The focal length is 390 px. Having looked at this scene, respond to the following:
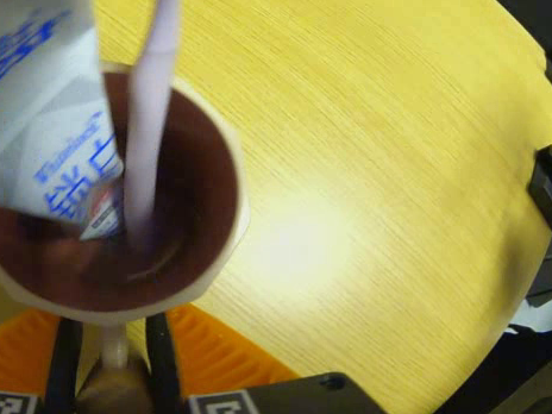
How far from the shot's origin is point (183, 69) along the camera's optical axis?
21.1cm

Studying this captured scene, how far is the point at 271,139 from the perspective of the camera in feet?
0.731

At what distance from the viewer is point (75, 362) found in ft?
0.311

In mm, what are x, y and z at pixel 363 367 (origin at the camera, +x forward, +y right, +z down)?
(229, 68, 118)

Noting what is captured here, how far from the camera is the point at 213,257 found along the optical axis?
10.3cm

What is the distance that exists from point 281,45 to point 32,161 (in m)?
0.215

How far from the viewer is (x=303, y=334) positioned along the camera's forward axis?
0.216m

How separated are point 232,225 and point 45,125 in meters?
0.058

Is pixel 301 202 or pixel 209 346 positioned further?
pixel 301 202

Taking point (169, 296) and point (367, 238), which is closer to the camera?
point (169, 296)

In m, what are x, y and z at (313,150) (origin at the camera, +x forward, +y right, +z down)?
(0.232, 0.024, -0.037)

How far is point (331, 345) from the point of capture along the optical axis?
0.727ft

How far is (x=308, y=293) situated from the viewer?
8.61 inches

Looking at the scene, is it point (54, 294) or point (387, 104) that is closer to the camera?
point (54, 294)

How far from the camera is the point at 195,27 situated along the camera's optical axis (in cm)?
21.8

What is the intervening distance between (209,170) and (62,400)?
0.279ft

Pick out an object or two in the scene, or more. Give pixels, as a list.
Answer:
- pink toothbrush [154, 39]
- paper cup [198, 193]

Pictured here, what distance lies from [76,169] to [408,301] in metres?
0.235
